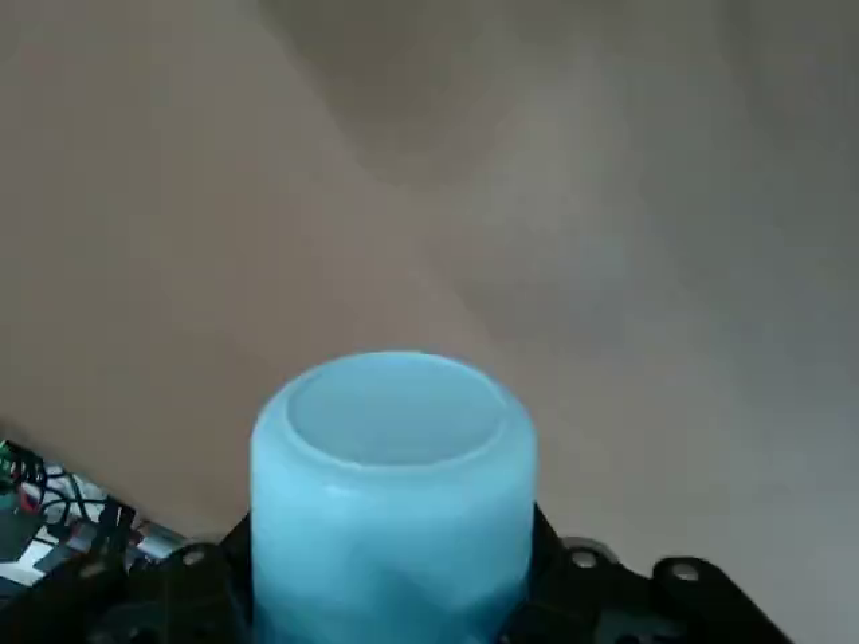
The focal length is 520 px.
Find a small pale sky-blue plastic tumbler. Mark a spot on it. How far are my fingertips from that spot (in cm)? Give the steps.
Where the fingertips would meet: pixel (404, 498), depth ≈ 15.6 cm
Small pale sky-blue plastic tumbler: pixel (395, 456), depth ≈ 10.0 cm
Forward = object depth - fingertip depth = 10.0 - 15.6 = -5.6 cm
Right of the fingertips ≈ 0.1 cm
Down from the fingertips ≈ -2.6 cm
Straight-line distance = sqrt(forward^2 + right^2 + down^2) = sqrt((-5.6)^2 + 0.1^2 + (-2.6)^2) = 6.2 cm
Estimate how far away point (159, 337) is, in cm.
32.8
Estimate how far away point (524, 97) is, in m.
0.201
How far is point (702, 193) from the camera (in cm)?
22.1
